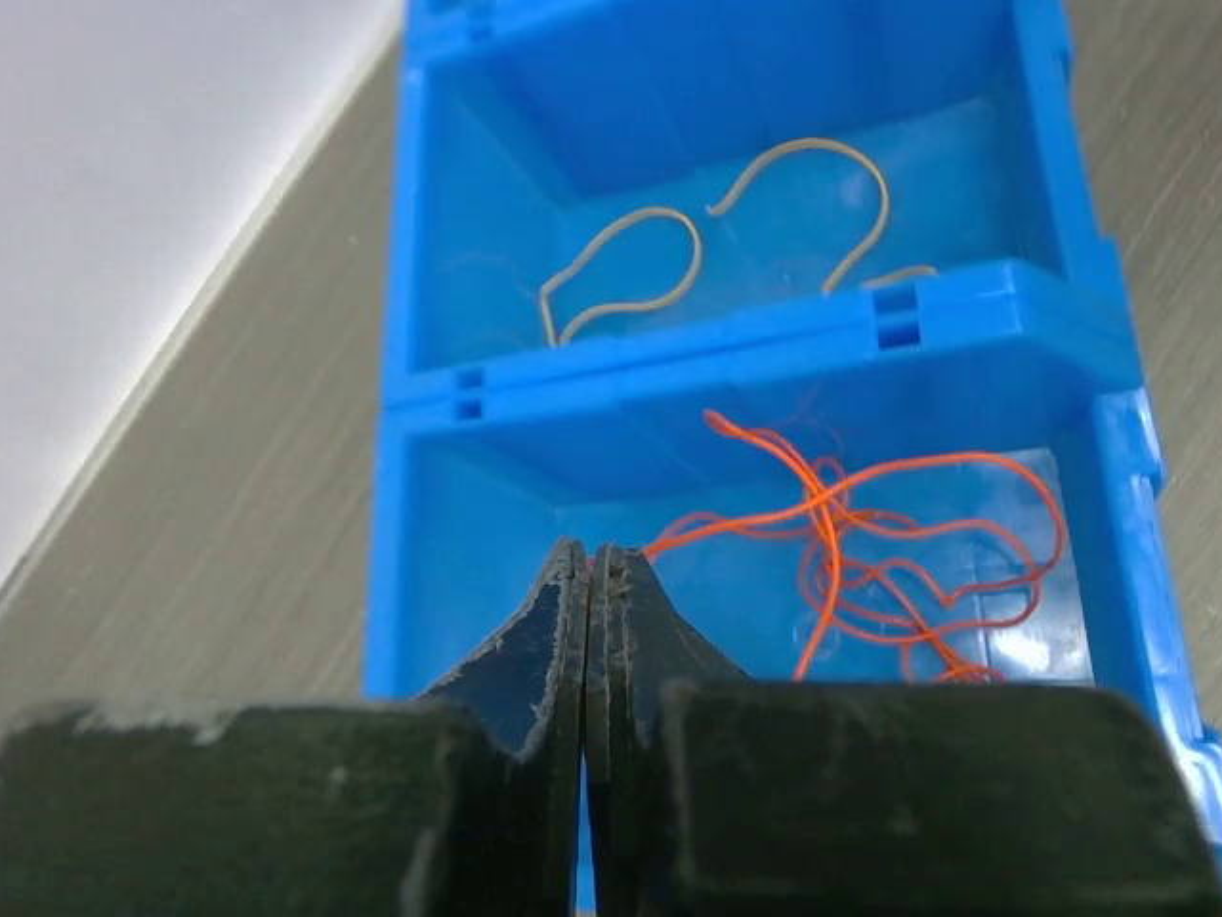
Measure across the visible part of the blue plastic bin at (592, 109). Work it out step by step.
Actual size ≈ 23.8 cm
Edge pixels: (396, 203), (1067, 104)
Size in pixels = sqrt((1067 - 396)^2 + (203 - 104)^2) = 678 px
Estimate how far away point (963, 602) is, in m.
0.297
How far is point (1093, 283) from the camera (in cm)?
25.8
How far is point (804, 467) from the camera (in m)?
0.300
